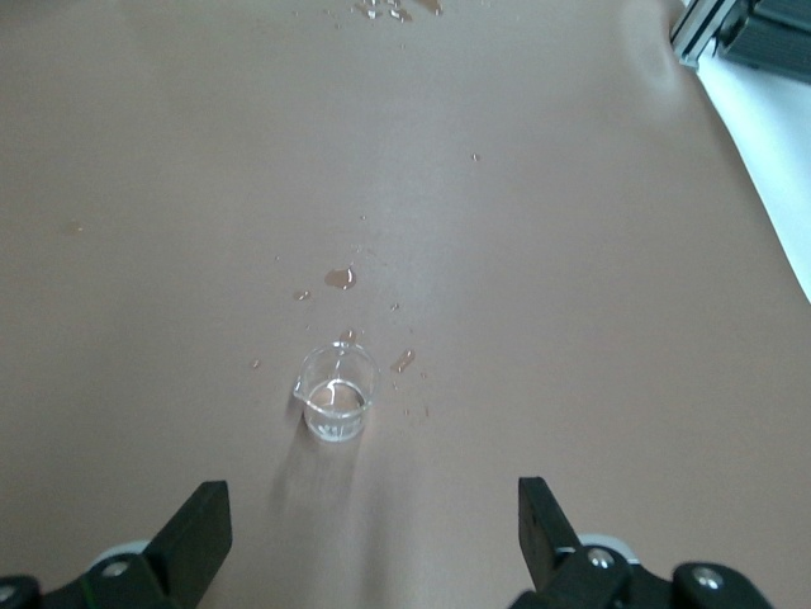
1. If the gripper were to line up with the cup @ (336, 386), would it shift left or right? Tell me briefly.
Left, as far as I can tell.
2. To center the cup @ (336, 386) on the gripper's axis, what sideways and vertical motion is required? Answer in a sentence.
Shift 40mm to the left and 22mm down.
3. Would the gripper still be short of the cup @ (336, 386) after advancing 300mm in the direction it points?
nope
